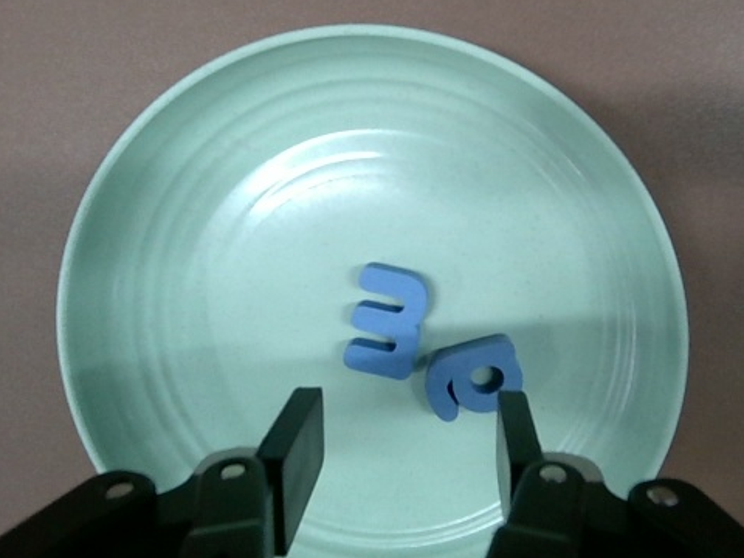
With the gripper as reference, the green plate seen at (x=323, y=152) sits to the left.
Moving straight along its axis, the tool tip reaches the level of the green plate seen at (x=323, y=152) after 0.046 m.
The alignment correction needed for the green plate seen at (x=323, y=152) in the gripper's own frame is 0.031 m left and 0.079 m up.
